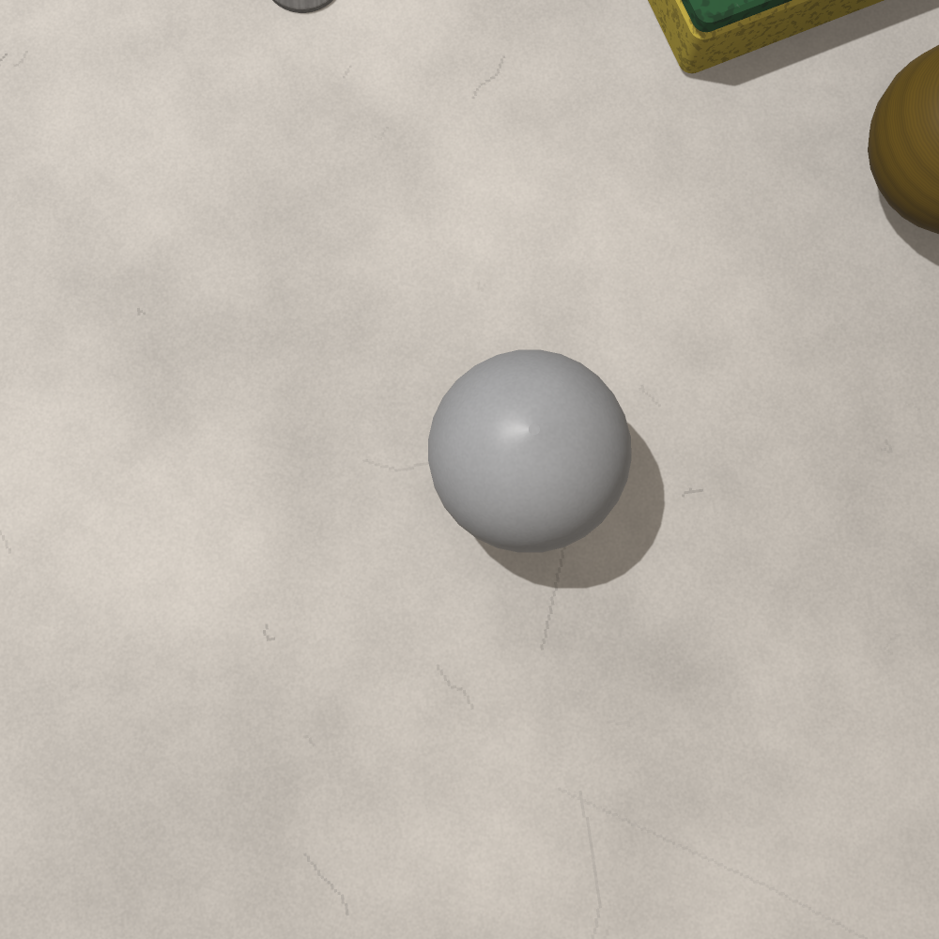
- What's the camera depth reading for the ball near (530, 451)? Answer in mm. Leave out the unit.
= 236
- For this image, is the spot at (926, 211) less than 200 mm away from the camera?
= No.
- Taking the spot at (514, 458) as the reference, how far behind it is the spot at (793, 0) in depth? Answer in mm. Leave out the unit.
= 43
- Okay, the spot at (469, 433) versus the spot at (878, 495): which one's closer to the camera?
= spot at (469, 433)
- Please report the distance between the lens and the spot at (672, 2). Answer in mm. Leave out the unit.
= 283
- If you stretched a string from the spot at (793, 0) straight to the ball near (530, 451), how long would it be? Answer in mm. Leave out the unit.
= 129
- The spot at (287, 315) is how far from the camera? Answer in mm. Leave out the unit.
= 286
